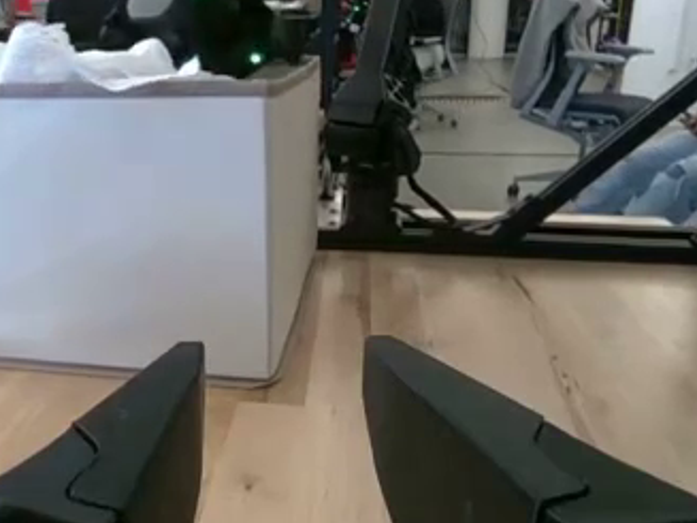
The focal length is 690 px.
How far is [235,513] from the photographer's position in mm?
366

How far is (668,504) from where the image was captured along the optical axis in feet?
0.210

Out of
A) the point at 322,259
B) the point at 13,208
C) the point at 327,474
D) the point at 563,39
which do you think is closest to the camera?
the point at 327,474

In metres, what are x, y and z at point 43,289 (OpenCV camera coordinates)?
(-0.228, 0.021, 0.488)

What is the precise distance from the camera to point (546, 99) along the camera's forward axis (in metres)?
3.481

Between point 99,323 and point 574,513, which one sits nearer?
point 574,513

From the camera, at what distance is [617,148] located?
0.746 meters

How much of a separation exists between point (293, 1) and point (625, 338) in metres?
0.385

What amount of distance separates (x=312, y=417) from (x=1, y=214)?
264 millimetres

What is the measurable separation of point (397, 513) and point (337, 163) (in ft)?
2.181

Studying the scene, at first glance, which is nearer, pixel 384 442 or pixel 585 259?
pixel 384 442

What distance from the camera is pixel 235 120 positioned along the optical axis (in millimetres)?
439

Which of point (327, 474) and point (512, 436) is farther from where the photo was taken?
point (327, 474)

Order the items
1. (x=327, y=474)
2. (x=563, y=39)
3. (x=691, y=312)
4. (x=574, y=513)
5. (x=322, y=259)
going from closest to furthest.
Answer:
(x=574, y=513)
(x=327, y=474)
(x=691, y=312)
(x=322, y=259)
(x=563, y=39)

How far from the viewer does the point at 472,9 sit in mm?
4824

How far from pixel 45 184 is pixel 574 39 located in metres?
3.360

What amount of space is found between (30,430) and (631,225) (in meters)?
0.687

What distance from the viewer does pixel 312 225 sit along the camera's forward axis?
0.708 meters

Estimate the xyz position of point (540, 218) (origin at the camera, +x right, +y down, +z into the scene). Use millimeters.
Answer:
(198, -46, 780)

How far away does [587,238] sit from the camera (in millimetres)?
802

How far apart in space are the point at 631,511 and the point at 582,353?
21.22 inches

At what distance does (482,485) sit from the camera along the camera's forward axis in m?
0.072

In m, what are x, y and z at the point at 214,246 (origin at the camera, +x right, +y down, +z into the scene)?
(-0.094, -0.010, 0.473)
